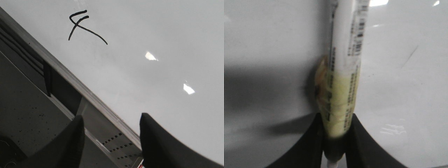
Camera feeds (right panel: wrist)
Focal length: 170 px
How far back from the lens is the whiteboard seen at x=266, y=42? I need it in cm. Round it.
Looks like 10 centimeters.
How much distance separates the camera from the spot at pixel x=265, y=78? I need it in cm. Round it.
11 centimeters or so.
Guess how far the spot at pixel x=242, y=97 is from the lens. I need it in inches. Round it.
It's roughly 4 inches from the lens.
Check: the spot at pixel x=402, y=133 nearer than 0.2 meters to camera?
yes
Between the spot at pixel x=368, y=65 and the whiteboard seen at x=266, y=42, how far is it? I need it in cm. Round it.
approx 6 centimeters
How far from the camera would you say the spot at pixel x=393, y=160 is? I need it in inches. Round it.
Estimated at 3 inches.
